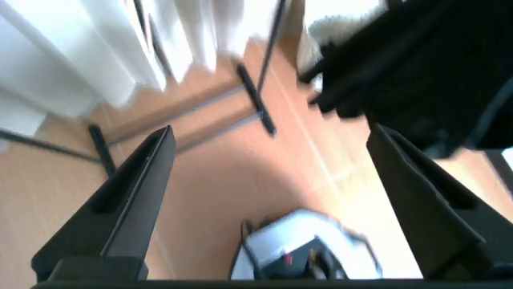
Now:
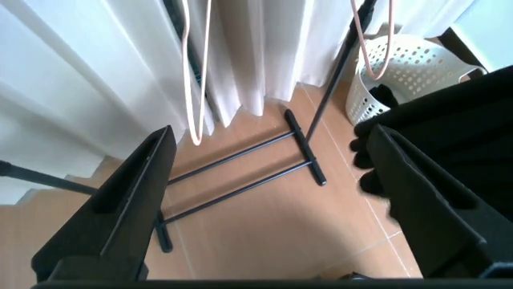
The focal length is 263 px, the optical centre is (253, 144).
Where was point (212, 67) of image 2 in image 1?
[156, 13]
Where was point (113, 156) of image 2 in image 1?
[57, 112]
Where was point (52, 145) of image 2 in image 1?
out of view
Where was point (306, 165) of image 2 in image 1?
[258, 115]
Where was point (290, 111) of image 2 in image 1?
[243, 65]
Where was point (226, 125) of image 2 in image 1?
[178, 79]
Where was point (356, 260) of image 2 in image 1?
[303, 200]
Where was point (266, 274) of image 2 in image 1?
[223, 218]
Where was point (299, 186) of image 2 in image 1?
[252, 136]
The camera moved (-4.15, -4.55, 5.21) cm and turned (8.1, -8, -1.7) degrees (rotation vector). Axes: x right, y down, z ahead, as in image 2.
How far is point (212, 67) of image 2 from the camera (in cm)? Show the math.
In image 1: (156, 13)
Lens distortion: small
Without the rotation = (156, 13) rotated by (-8.1, 8, 1.7) degrees = (203, 59)
Parallax in x = 203 − 212 = -9 px, too small to triangulate
Depth by eye ≈ 82.9 cm
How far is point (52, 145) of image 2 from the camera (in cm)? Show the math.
In image 1: out of view, so can't triangulate
Depth by eye ≈ 96.2 cm
